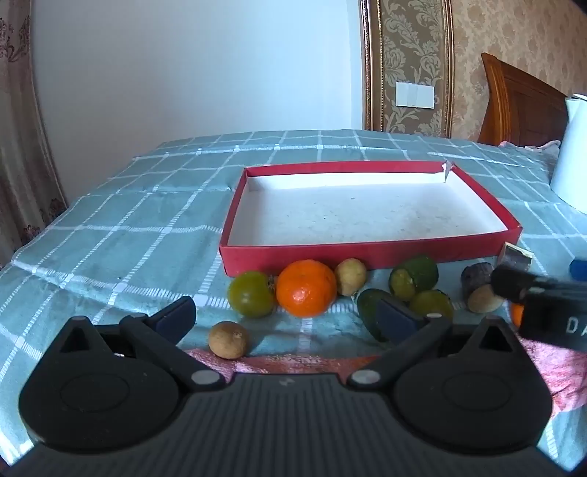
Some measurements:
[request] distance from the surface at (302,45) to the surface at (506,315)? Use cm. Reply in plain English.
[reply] Measured point to point, the surface at (302,45) and the surface at (506,315) are 93.3cm apart.
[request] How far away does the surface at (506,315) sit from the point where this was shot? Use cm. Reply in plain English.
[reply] From the viewpoint of this photo, the surface at (506,315) is 16.8cm away.
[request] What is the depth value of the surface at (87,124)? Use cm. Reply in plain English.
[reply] The surface at (87,124) is at a depth of 76.1cm.
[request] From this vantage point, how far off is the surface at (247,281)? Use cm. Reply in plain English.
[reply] The surface at (247,281) lies at roughly 18.9cm from the camera.
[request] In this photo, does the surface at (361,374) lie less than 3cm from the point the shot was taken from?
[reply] No
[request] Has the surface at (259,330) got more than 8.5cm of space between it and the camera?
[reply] Yes
